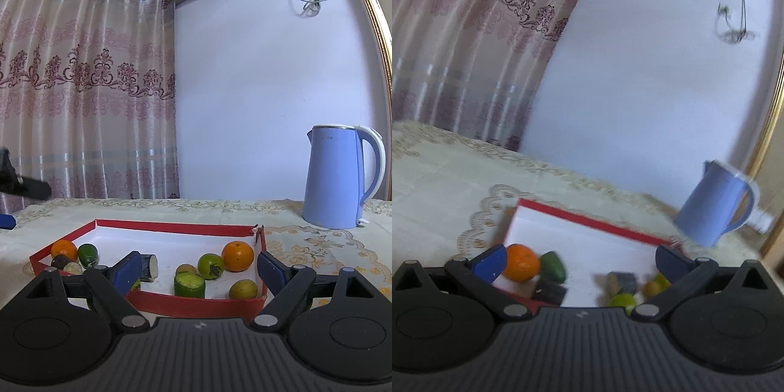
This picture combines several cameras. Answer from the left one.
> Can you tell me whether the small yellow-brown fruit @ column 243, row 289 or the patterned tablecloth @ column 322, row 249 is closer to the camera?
The small yellow-brown fruit
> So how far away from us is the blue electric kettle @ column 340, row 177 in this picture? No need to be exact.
41 cm
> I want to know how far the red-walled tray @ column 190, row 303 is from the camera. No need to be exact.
20 cm
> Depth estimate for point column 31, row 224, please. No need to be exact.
49 cm
